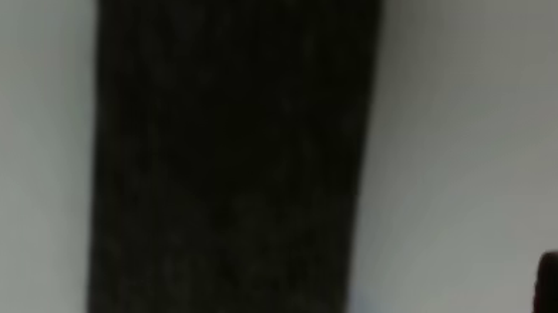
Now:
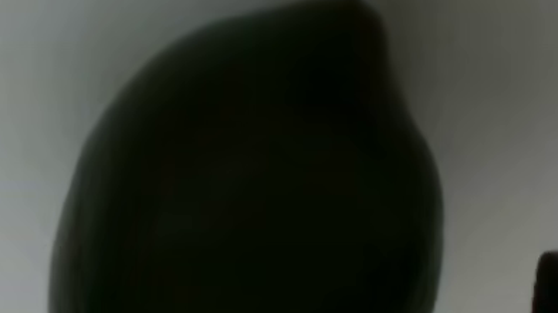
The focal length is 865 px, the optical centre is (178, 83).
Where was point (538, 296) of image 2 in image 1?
on the gripper
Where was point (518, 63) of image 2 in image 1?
out of view
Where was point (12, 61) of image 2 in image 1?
out of view
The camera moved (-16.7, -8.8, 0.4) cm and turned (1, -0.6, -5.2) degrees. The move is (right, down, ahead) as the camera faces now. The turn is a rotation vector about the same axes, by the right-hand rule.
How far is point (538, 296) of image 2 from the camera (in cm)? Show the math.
Match in image 1: it moves with the camera, so can't triangulate
Estimated depth ≈ 11.6 cm
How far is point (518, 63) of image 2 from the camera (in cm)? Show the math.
Match in image 1: out of view, so can't triangulate
Estimated depth ≈ 16.6 cm
